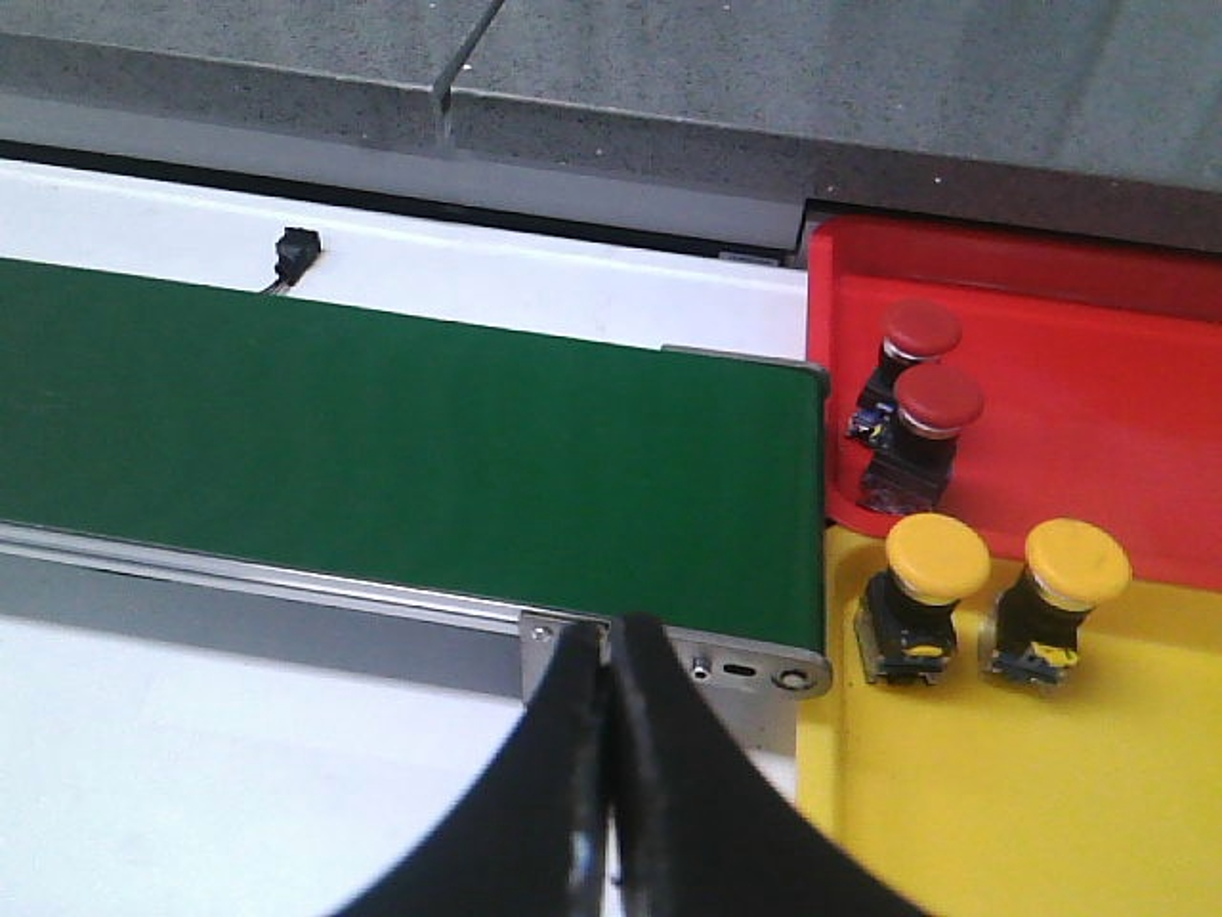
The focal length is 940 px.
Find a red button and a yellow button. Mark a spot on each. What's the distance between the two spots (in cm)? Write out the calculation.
Red button: at (919, 325), depth: about 44.4 cm
Yellow button: at (936, 554), depth: about 35.3 cm
Gap in the image plane: about 9.9 cm
Depth gap = 44.4 - 35.3 = 9.1 cm
Total distance = sqrt(gap in the image plane^2 + depth gap^2) = sqrt(9.9^2 + 9.1^2) = 13.4 cm
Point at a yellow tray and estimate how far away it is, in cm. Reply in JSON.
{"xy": [995, 797], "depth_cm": 36.6}
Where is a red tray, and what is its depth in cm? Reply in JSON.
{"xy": [1093, 342], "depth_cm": 55.8}
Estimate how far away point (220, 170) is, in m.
0.64
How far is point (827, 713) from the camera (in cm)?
36.3
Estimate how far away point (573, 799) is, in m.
0.07
